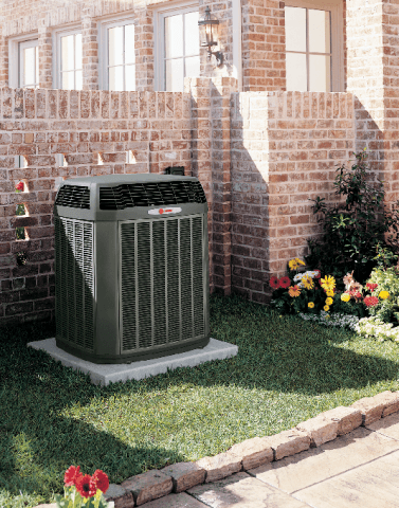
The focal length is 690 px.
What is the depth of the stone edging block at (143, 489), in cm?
307.0
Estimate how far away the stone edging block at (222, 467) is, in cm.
327.9
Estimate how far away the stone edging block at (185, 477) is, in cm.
318.0
